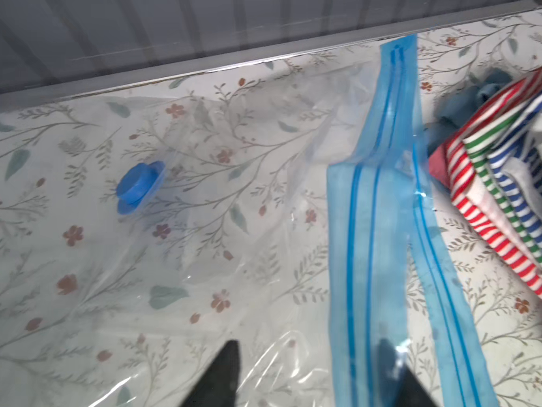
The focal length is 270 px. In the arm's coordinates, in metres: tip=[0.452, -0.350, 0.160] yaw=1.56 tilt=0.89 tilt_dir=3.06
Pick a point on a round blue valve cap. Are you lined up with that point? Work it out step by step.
Round blue valve cap: at (138, 186)
Spot straight below the gripper: (290, 338)
Gap right in the image ≈ -0.131 m
Gap up in the image ≈ 0.110 m
Image right, in the arm's axes = (cos(yaw), sin(yaw)) = (cos(1.56), sin(1.56)) = (0.011, 1.000)
Image up, in the arm's axes = (-sin(yaw), cos(yaw)) = (-1.000, 0.011)
Move = gap right · image right + gap up · image up = -0.131 · (0.011, 1.000) + 0.110 · (-1.000, 0.011) = (-0.111, -0.130) m
New position = tip + move = (0.452, -0.350) + (-0.111, -0.130) = (0.341, -0.480) m
Distance to move = √((-0.111)² + (-0.130)²) = 0.171 m
Lined up (within 0.02 m)? 0.171 ≥ 0.02, so no
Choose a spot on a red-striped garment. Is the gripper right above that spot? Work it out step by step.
Red-striped garment: at (533, 82)
Spot straight below the gripper: (290, 338)
Gap right in the image ≈ 0.243 m
Gap up in the image ≈ 0.224 m
Image right, in the arm's axes = (cos(yaw), sin(yaw)) = (cos(1.56), sin(1.56)) = (0.011, 1.000)
Image up, in the arm's axes = (-sin(yaw), cos(yaw)) = (-1.000, 0.011)
Move = gap right · image right + gap up · image up = 0.243 · (0.011, 1.000) + 0.224 · (-1.000, 0.011) = (-0.221, 0.245) m
New position = tip + move = (0.452, -0.350) + (-0.221, 0.245) = (0.231, -0.105) m
Distance to move = √((-0.221)² + 0.245²) = 0.330 m
Lined up (within 0.02 m)? 0.330 ≥ 0.02, so no
